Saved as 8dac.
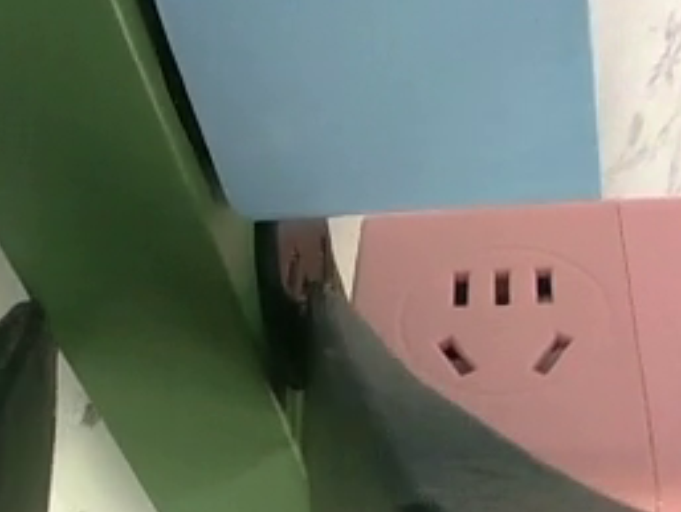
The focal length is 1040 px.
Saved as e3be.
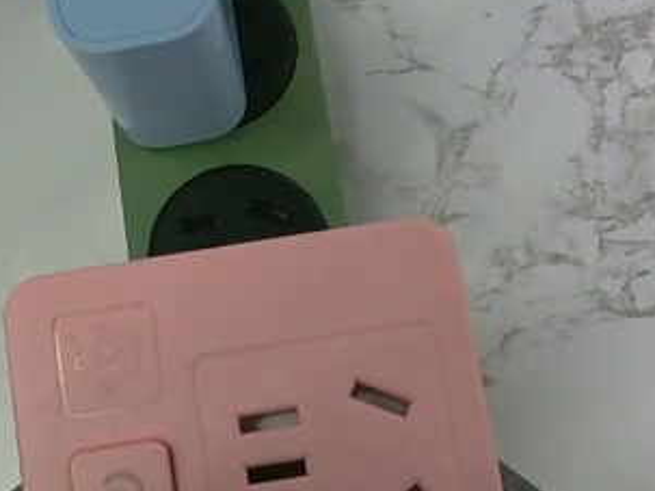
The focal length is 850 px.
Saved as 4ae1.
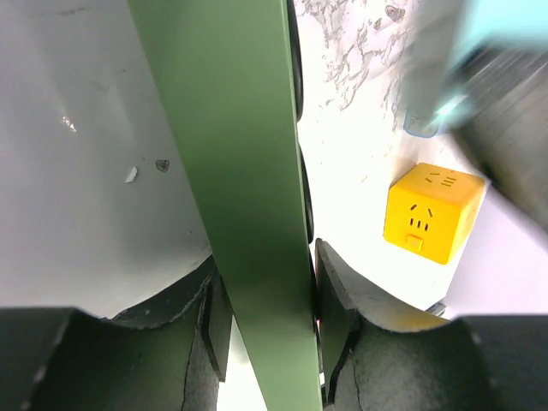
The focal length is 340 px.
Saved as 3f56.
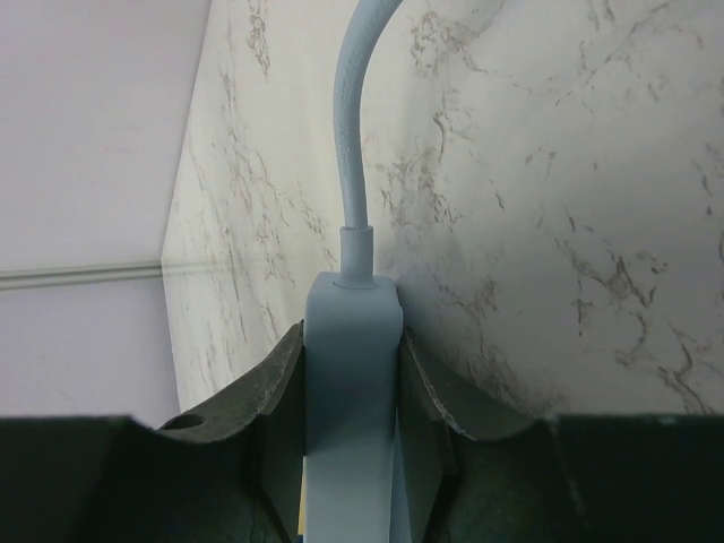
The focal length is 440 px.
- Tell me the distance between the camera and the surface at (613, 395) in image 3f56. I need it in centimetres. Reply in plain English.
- Close to 9 cm.
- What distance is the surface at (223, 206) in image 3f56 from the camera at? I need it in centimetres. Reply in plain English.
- Its depth is about 38 cm.
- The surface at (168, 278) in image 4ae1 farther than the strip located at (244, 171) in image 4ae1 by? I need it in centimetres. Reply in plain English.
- 5 cm behind.
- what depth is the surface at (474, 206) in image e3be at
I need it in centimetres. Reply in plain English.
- Its depth is about 20 cm.
